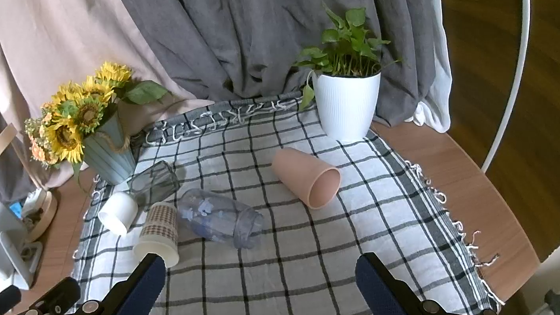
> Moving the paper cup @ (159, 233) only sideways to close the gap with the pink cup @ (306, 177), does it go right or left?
right
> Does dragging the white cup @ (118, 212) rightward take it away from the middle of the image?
no
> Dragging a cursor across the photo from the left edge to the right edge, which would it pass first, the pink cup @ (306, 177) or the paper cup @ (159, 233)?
the paper cup
